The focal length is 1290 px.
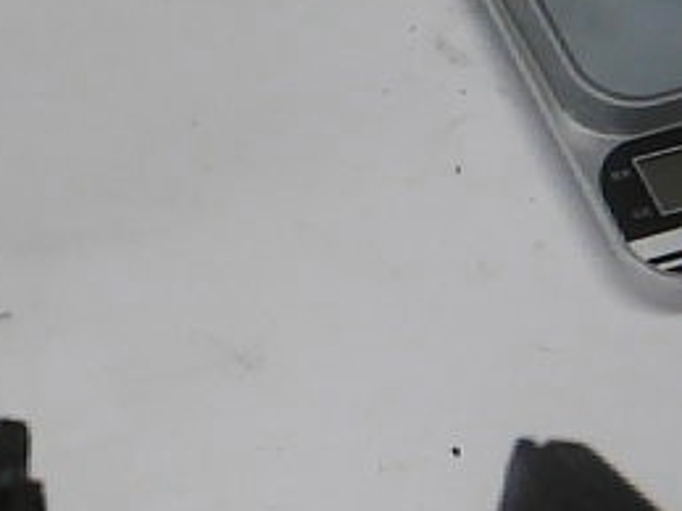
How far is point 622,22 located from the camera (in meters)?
0.406

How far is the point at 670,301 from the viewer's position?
0.399 m

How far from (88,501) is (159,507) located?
19 mm

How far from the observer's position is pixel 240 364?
0.378 metres

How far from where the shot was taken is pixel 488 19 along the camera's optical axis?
45.1 centimetres

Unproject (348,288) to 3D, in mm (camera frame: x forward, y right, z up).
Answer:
(394, 2, -10)

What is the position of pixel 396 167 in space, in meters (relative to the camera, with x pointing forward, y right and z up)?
(0.417, 0.018, 0.029)

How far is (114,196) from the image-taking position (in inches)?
15.89

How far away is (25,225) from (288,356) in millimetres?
92

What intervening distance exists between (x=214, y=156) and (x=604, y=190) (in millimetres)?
123

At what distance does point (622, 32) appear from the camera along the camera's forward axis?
40.4 centimetres

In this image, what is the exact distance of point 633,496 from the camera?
4.15 inches

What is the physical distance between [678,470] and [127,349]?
0.162 m

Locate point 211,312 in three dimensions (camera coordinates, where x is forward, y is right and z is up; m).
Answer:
(0.386, -0.039, -0.017)

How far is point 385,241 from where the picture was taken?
1.322 feet

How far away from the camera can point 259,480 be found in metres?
0.361

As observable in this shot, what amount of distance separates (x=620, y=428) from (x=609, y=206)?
0.215 feet
